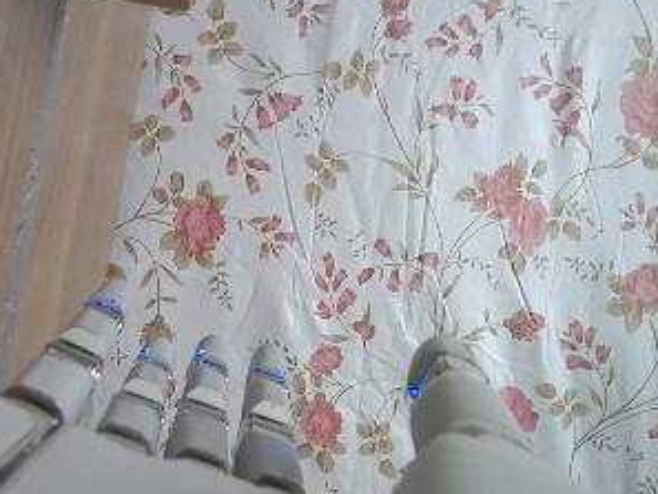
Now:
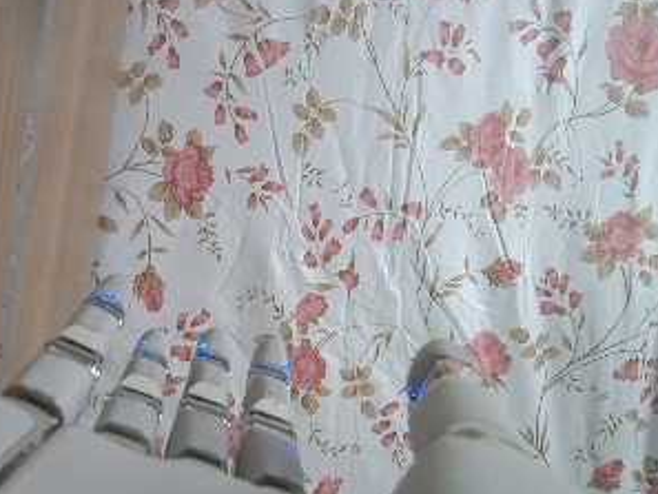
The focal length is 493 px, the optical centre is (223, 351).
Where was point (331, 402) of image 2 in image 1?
[347, 460]
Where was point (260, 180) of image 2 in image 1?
[272, 230]
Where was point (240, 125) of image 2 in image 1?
[252, 175]
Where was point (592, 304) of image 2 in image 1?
[621, 359]
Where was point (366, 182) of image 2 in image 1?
[381, 232]
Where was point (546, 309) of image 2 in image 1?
[572, 363]
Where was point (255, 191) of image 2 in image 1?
[267, 241]
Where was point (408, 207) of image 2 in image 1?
[424, 257]
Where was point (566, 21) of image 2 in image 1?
[577, 76]
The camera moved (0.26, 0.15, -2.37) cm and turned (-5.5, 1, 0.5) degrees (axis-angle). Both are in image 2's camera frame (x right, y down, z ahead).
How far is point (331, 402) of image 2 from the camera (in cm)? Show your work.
Same point in image 1: (347, 460)
Lens distortion: small, but non-square pixels can throw off triangulation
Estimated depth ≈ 59.4 cm
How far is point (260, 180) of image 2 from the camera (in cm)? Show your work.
Same point in image 1: (272, 230)
Lens distortion: small, but non-square pixels can throw off triangulation
Estimated depth ≈ 56.4 cm
